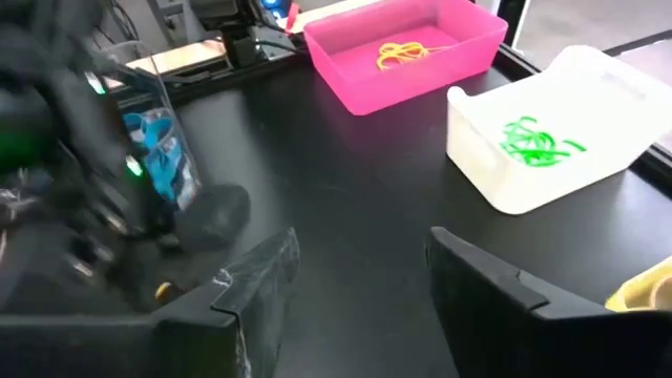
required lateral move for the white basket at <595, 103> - Right
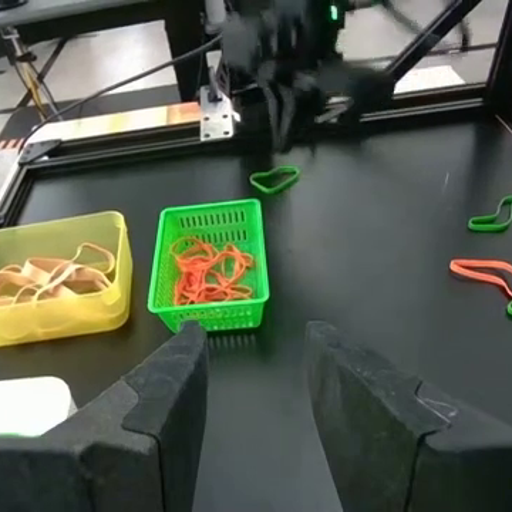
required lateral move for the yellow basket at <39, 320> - Left
